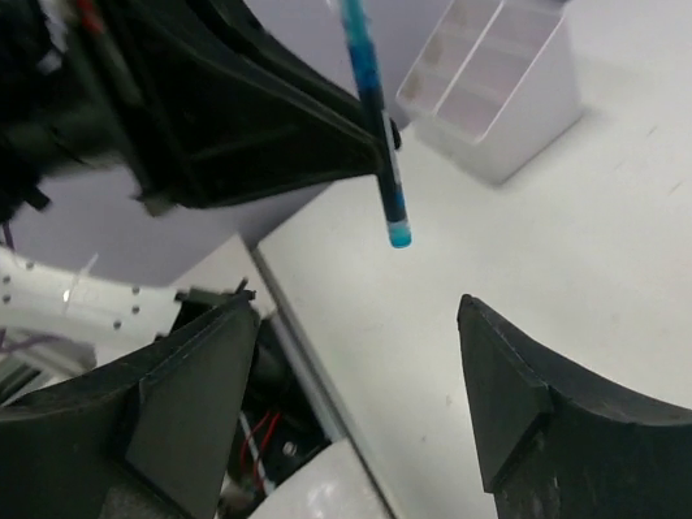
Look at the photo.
nearer the camera? pixel <164, 280> or pixel <224, 73>
Return JSON.
=> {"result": "pixel <224, 73>"}
Checking: how far is pixel <522, 517> from my camera right now? Give it in inches. Return JSON.
=> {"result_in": 3.3}
What's the z-distance of pixel <125, 22> from the camera? Give it in inches. Return JSON.
=> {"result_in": 7.5}
In terms of distance from the camera, does pixel <429, 167> exceed pixel <524, 158>? Return JSON.
=> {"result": true}
What's the as-the-crow-flies distance from pixel <164, 280> to pixel <524, 158>? Give it in inches. Return JSON.
=> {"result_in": 21.2}
How far away from the viewer does pixel <423, 298> sit? Give it in inches. Return JSON.
=> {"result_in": 21.2}
What's the length of the vector from pixel <125, 22> to pixel <522, 517>? Give it in inches. Return JSON.
=> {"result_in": 7.9}
what is distance between pixel <423, 298> and pixel <429, 167>
Give it in inches. Return JSON.
=> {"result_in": 8.3}
